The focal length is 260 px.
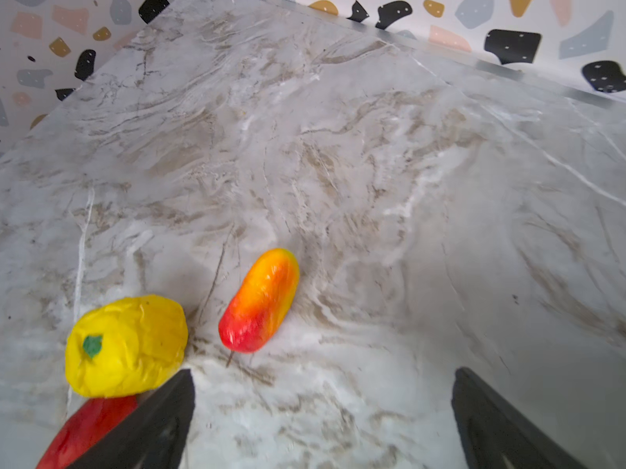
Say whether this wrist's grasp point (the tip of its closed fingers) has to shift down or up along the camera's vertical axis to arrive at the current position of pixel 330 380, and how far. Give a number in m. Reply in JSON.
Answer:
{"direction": "down", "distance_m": 0.056}

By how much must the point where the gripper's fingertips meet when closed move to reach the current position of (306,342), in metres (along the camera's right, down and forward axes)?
(-0.009, 0.033, 0.121)

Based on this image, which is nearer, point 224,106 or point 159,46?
point 224,106

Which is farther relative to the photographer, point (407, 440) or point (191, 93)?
point (191, 93)

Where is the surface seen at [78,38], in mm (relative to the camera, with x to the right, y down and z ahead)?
(-352, -277, 411)

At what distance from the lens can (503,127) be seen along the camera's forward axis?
258 mm

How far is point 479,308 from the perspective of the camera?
0.670ft

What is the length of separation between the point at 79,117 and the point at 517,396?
54.2 centimetres

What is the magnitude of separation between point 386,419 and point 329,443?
0.043 meters

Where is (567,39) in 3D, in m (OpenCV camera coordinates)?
(0.267, -0.192, 0.261)

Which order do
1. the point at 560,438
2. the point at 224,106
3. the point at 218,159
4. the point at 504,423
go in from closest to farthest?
the point at 504,423, the point at 560,438, the point at 218,159, the point at 224,106

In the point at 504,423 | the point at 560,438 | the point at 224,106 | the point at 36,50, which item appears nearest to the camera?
the point at 504,423

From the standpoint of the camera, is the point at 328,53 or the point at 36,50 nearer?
the point at 328,53

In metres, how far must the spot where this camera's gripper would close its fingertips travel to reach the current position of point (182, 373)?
0.048

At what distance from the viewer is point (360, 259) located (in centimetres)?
23.3

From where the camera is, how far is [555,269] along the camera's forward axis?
205 mm

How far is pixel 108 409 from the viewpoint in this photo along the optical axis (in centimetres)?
19.6

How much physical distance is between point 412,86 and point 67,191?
1.338ft

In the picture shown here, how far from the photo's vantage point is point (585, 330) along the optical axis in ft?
0.616

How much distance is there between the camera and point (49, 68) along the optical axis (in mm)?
400

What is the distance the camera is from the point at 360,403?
0.195 metres

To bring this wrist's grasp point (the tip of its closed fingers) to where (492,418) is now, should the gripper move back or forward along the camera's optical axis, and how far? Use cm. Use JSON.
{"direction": "back", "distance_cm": 2.4}

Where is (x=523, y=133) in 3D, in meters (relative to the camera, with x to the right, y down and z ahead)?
(0.211, -0.095, 0.252)

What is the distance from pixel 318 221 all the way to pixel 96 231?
0.233 m

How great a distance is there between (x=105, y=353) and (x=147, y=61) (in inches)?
14.75

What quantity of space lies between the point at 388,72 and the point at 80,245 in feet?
1.252

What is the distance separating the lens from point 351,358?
206mm
